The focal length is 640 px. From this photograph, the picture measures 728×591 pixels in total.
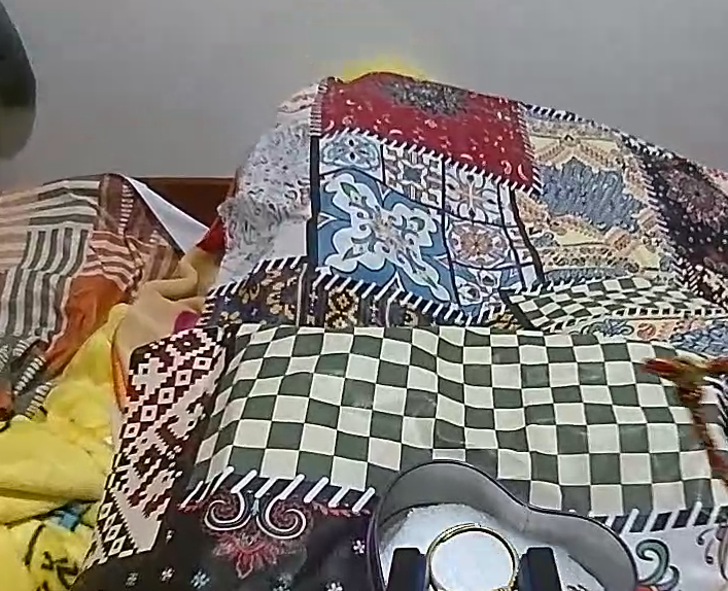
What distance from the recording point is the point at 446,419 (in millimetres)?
287

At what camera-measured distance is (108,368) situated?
47.6cm

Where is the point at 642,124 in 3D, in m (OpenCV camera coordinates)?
(0.653, -0.443, 1.409)

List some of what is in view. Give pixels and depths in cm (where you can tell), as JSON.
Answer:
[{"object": "ring", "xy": [473, 571]}, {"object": "tin", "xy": [584, 546], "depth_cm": 21.7}, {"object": "bed", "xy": [476, 407], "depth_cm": 30.0}]

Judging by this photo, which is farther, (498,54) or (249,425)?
(498,54)

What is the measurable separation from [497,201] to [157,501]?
473 mm

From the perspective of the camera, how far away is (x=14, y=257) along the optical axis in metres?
0.790

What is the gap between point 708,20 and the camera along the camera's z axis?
1250mm

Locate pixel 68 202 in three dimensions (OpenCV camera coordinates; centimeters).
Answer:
(-43.6, -15.0, 85.6)

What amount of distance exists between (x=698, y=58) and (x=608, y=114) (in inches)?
10.81

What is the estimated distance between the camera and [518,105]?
0.766 m

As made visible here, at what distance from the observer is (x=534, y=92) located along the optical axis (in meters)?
1.391

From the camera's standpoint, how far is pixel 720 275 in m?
0.628

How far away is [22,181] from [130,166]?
12.86 inches

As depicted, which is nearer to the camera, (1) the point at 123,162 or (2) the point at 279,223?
(2) the point at 279,223

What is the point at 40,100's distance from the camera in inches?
54.45

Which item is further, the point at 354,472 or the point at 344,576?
the point at 354,472

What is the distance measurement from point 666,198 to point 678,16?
34.42 inches
